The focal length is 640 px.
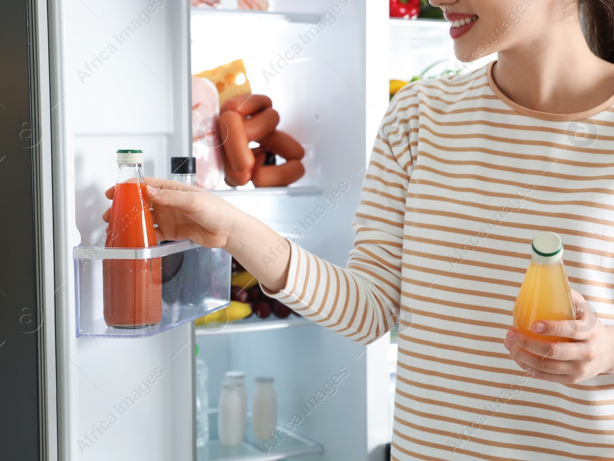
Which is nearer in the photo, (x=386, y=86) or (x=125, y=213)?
(x=125, y=213)

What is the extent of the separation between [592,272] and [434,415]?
0.29m

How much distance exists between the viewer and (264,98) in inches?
64.3

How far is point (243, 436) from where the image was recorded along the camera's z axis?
5.65 ft

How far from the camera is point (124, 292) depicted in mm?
746

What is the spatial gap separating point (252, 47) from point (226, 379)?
92 cm

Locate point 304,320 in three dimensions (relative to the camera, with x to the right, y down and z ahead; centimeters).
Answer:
(-1, 23, 164)

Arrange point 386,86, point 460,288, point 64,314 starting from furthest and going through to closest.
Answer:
point 386,86 > point 460,288 > point 64,314

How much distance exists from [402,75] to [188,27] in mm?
1264

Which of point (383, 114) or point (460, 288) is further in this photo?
point (383, 114)

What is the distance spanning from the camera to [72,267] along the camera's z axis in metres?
0.75

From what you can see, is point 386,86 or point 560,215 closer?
point 560,215

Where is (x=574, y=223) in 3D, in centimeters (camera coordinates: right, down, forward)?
(35, -1, 84)

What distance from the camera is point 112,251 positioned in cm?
74

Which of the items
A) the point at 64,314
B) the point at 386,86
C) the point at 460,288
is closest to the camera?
the point at 64,314

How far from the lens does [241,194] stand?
1.51 m

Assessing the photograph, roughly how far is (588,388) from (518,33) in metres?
0.47

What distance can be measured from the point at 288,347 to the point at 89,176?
114 cm

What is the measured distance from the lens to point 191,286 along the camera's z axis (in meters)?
0.87

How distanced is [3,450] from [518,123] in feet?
2.63

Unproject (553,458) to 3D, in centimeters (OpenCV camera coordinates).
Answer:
(33, 30, 85)

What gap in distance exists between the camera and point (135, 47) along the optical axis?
84cm

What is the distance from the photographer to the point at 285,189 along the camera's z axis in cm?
162
